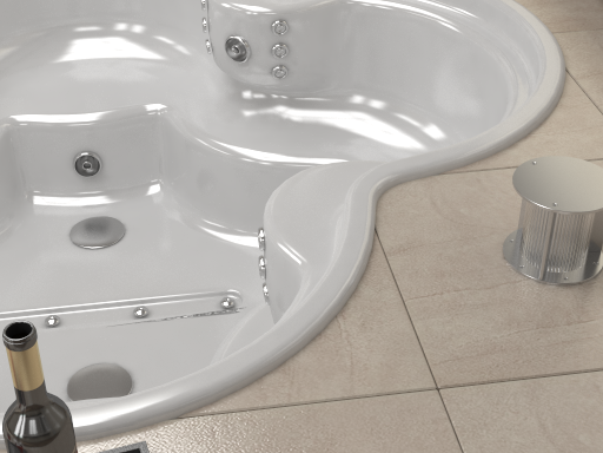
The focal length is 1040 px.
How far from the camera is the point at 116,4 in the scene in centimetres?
299

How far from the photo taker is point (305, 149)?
2.62 metres

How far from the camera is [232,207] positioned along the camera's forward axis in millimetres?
2697

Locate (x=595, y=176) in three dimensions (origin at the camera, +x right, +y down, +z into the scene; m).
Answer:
(0.43, -0.07, 1.55)

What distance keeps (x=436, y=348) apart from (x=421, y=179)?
1.39 ft

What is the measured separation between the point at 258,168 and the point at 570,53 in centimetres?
82

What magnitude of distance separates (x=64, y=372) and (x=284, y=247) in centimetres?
83

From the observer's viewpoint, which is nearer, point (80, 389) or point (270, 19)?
point (80, 389)

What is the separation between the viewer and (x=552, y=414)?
1335 millimetres

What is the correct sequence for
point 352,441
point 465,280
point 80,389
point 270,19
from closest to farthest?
point 352,441 → point 465,280 → point 80,389 → point 270,19

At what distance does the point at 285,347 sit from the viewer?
1409 millimetres

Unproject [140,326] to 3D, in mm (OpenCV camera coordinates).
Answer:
(-377, 233, 2439)

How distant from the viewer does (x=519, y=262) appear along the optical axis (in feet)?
5.20

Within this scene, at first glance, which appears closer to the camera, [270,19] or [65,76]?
[270,19]

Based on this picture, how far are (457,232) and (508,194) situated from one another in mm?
147

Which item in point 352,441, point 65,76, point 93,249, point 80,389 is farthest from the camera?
point 65,76

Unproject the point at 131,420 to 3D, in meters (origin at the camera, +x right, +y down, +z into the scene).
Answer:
(-0.21, 0.24, 1.30)

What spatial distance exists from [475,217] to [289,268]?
0.31m

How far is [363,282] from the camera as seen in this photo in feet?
5.09

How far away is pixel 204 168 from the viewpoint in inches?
106

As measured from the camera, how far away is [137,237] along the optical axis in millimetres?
2726

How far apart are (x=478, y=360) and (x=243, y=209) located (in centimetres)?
135

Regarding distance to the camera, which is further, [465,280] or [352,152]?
[352,152]
